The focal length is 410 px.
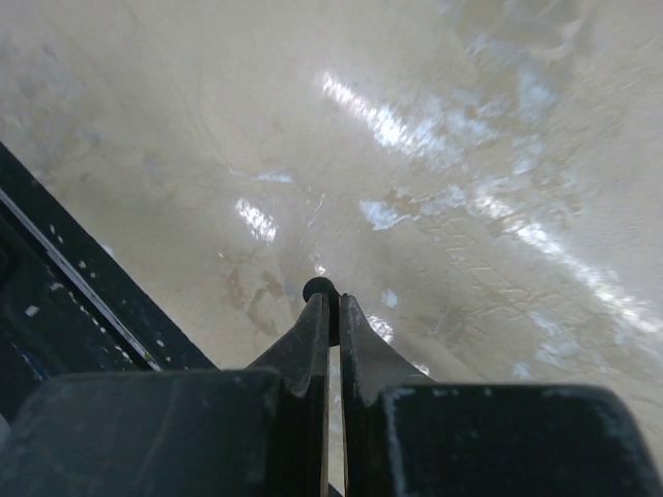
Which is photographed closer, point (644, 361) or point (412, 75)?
point (644, 361)

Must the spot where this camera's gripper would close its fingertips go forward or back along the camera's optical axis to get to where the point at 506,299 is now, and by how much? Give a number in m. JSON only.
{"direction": "forward", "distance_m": 0.063}

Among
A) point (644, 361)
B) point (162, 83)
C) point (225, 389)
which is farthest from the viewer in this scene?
point (162, 83)

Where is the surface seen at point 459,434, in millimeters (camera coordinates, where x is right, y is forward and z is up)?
(9, 31, -14)

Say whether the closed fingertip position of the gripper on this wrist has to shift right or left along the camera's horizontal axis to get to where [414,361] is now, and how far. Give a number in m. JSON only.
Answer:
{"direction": "right", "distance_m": 0.043}

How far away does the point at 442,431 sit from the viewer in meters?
0.031

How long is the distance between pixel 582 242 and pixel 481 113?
0.279 feet

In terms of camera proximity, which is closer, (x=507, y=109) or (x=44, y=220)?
(x=507, y=109)

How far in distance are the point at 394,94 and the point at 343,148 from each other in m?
0.041

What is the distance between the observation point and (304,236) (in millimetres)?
245

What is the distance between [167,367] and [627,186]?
29.0cm

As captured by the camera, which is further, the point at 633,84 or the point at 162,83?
the point at 162,83

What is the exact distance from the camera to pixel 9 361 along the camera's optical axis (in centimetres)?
30.2

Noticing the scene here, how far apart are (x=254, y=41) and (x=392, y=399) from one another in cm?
27.4

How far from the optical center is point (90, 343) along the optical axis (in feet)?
0.938

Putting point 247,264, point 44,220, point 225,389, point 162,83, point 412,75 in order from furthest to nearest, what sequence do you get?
point 44,220
point 162,83
point 247,264
point 412,75
point 225,389

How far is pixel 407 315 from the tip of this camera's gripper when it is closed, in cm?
8.8

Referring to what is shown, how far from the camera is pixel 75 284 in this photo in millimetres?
293

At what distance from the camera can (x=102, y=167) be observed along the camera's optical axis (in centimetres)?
29.0

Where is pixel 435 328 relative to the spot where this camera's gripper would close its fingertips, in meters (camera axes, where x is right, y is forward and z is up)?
(0.054, 0.073, -0.022)

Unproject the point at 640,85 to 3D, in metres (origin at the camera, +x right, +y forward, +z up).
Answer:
(0.147, 0.197, 0.083)

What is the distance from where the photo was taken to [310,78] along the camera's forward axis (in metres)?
0.246

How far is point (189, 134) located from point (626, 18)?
0.254m

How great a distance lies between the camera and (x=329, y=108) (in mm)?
242

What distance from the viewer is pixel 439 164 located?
223 millimetres

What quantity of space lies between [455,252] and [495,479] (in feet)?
0.651

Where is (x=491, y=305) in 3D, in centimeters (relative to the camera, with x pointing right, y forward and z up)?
(8.0, 21.4, -2.7)
